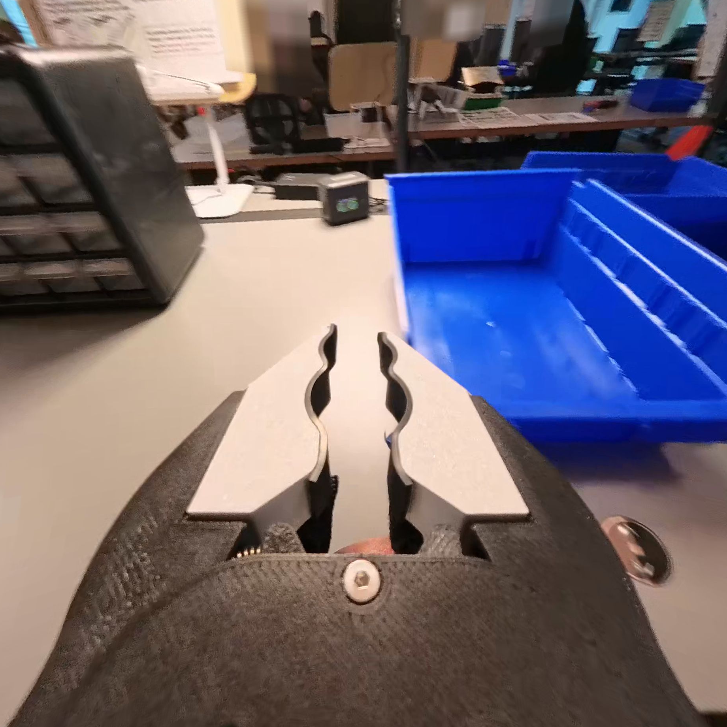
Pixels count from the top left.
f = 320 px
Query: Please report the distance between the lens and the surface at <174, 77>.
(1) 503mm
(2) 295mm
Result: 1
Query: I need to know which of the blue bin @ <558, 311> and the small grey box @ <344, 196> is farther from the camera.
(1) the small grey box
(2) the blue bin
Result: 1
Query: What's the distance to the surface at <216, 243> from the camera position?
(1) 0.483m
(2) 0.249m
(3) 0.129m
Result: 1
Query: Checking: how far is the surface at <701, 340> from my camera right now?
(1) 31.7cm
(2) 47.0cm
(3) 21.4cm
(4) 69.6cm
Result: 3
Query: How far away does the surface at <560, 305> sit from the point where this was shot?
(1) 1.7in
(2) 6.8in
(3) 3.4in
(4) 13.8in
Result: 4
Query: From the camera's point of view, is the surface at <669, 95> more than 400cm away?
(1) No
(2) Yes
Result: 1
